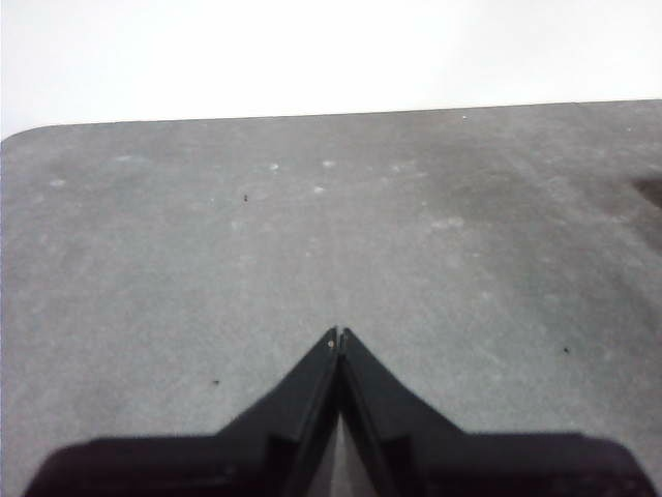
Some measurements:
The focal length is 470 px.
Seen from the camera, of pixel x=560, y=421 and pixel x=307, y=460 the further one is pixel x=560, y=421.
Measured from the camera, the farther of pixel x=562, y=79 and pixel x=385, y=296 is pixel x=562, y=79.
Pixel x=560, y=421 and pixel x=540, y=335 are 6.8 cm apart.
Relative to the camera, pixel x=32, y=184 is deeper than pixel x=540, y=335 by 20.8 cm.
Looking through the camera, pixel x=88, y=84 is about 67.3 cm away.
